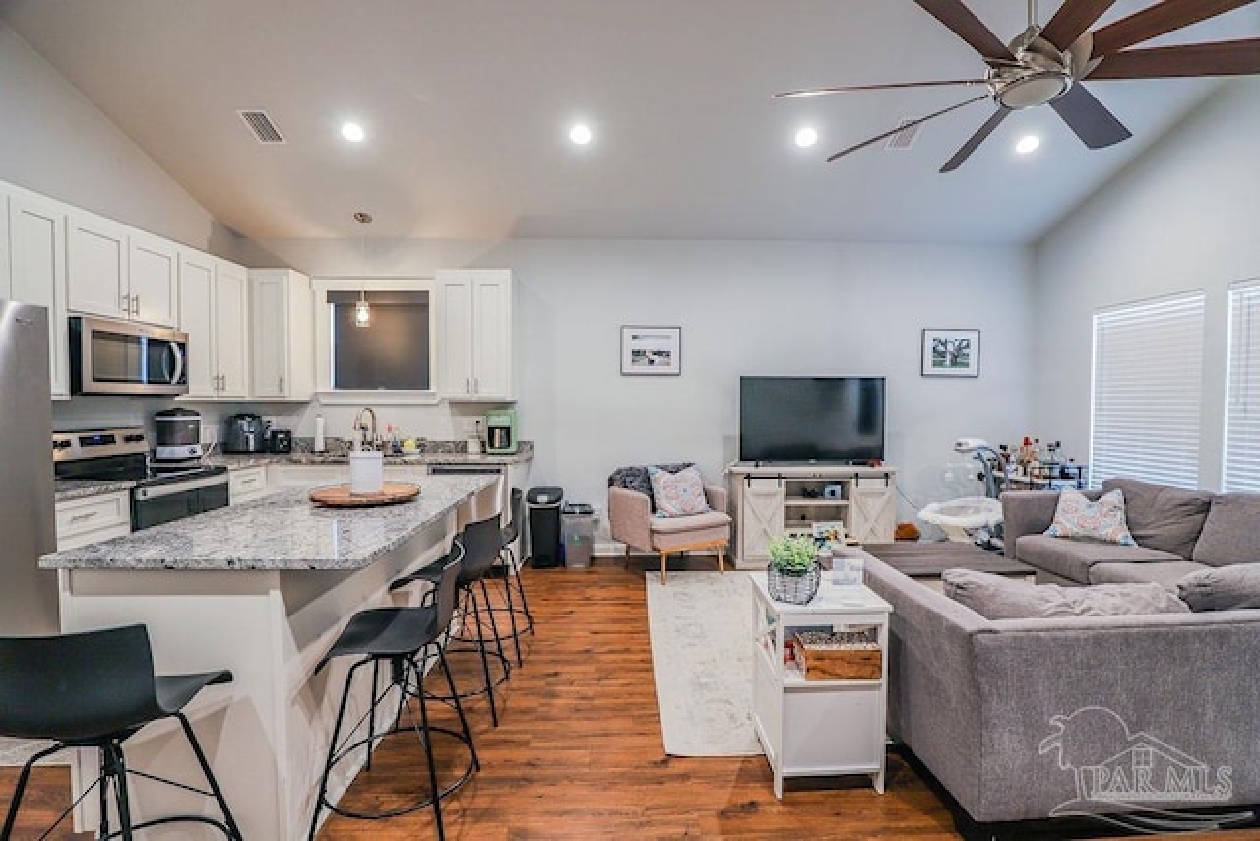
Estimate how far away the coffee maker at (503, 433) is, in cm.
510.2
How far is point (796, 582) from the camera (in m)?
2.27
